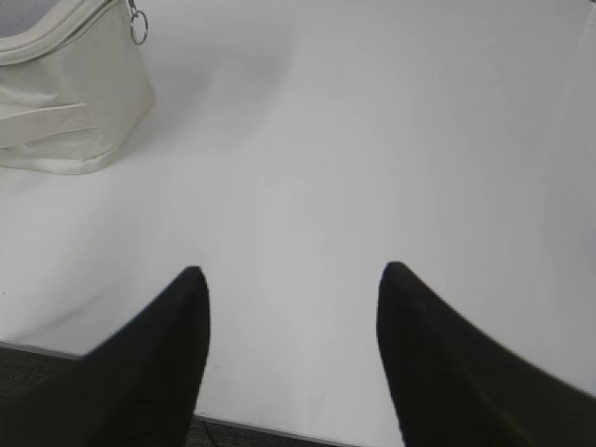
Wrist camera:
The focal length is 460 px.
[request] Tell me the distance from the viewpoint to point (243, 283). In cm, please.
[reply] Somewhere near 35.6 centimeters.
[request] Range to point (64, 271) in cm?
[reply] Close to 36.8 centimeters.
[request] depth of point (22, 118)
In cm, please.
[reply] 36.8 centimeters, roughly.
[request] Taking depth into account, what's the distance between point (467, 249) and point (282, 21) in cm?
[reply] Approximately 38.6 centimeters.
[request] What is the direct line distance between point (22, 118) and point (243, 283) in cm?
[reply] Best guess: 22.0 centimeters.
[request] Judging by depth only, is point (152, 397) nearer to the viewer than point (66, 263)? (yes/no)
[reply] Yes
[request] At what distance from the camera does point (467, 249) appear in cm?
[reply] I'd estimate 37.0 centimeters.
